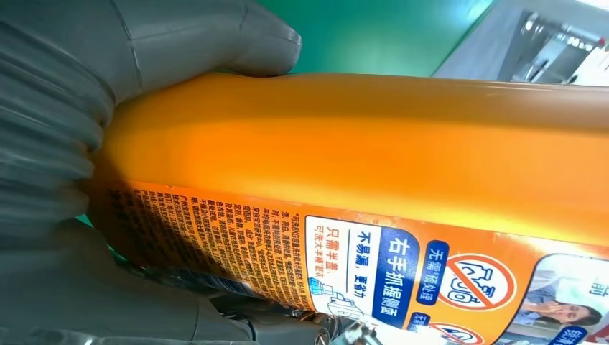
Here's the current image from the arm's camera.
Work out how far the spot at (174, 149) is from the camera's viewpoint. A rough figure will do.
roughly 8cm
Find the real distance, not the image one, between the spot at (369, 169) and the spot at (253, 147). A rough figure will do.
roughly 3cm
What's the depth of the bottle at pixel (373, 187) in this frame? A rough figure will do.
roughly 7cm
